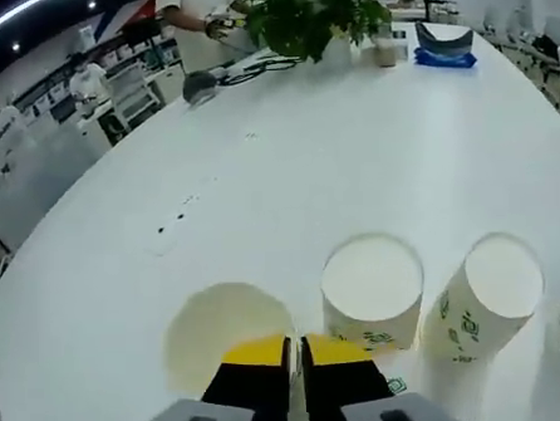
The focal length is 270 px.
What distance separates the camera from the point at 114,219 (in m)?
0.40

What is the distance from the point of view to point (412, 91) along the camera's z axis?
45.1cm

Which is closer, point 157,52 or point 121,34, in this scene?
point 157,52

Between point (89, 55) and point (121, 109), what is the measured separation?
9.178 ft

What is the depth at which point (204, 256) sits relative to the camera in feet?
0.92

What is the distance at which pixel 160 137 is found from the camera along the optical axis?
0.64 metres

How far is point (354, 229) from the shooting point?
25.2cm

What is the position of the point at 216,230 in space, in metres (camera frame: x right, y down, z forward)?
(-0.075, 0.024, 0.307)

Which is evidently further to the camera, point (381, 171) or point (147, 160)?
point (147, 160)

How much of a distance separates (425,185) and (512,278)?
0.19 m

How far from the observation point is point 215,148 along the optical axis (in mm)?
472

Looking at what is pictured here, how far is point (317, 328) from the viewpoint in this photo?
0.19 m

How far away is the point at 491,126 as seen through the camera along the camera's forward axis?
308 millimetres

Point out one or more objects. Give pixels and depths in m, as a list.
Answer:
- potted plant [312, 15]: 0.468 m
- white table [299, 161]: 0.362 m

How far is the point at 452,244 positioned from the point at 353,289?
0.15 metres

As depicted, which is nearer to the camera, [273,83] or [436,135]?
[436,135]

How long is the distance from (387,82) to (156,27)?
3.89m

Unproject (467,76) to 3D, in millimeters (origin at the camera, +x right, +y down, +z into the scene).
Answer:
(455, -331, 467)
